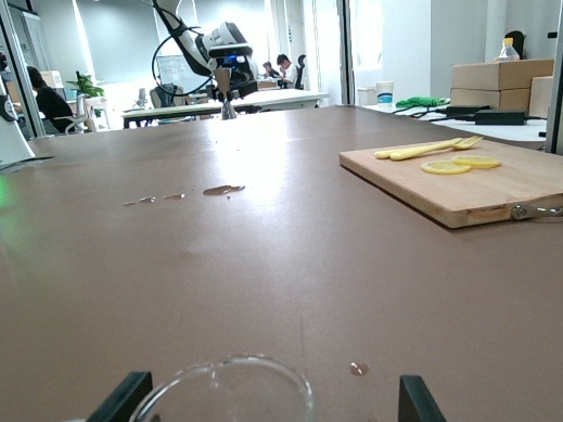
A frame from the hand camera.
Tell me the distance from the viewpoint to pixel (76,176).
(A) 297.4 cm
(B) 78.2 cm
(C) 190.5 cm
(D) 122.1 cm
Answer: B
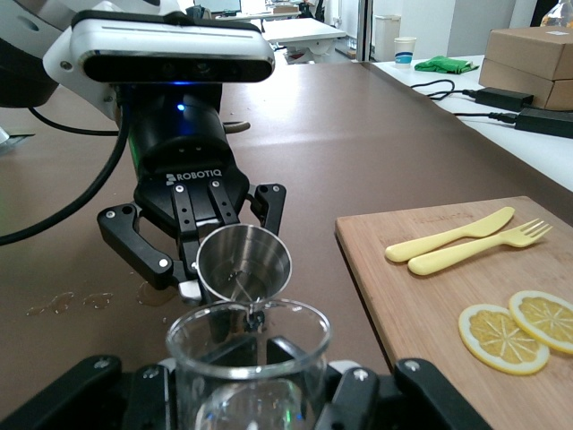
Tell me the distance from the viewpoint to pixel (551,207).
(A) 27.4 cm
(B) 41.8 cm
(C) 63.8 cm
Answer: B
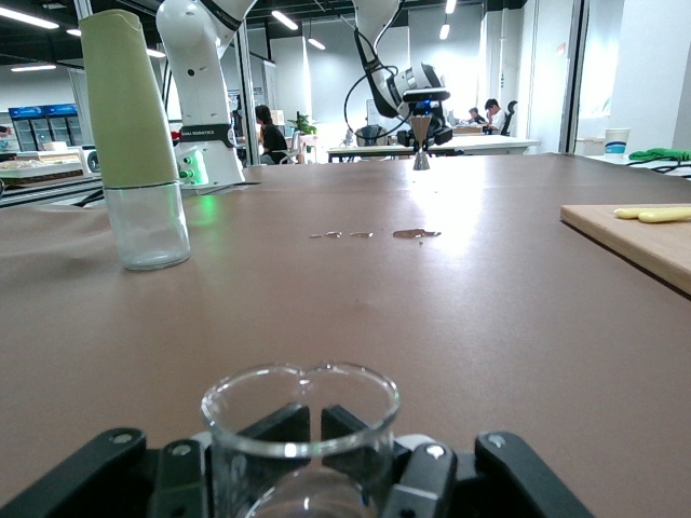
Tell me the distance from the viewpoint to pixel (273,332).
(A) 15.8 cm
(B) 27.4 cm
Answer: B
